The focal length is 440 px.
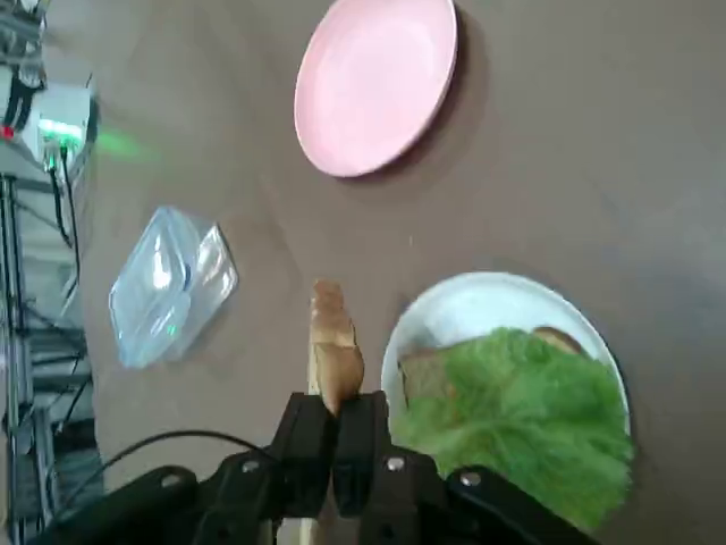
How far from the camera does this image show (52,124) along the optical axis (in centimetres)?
96.4

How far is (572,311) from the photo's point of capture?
0.930ft

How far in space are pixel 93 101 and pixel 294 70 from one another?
75.7cm

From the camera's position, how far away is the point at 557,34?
32.6 centimetres

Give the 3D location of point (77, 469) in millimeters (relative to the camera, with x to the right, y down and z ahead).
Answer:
(-884, 588, 1330)

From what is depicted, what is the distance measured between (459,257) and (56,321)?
1673 millimetres

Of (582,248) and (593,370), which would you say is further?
(582,248)

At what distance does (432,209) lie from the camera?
38.3 centimetres

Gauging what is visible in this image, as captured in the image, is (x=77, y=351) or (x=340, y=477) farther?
(x=77, y=351)

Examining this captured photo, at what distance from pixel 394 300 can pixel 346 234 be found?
0.303 feet

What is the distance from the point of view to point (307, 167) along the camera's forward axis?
499 millimetres

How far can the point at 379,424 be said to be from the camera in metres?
0.13

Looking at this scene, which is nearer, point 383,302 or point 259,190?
point 383,302

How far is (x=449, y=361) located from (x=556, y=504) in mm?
109

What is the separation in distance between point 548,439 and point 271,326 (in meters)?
0.34

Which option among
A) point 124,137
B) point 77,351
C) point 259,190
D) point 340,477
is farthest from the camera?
point 77,351

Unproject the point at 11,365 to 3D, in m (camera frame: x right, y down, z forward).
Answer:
(-1.114, 0.276, 1.367)

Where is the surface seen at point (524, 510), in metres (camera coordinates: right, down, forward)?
(0.032, 0.048, 0.089)

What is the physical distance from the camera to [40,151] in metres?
1.00

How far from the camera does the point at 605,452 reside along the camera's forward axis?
254 millimetres

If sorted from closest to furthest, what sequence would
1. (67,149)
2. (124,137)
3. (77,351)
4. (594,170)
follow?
(594,170)
(124,137)
(67,149)
(77,351)

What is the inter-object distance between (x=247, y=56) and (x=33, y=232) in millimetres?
1585

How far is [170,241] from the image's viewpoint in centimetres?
53.3
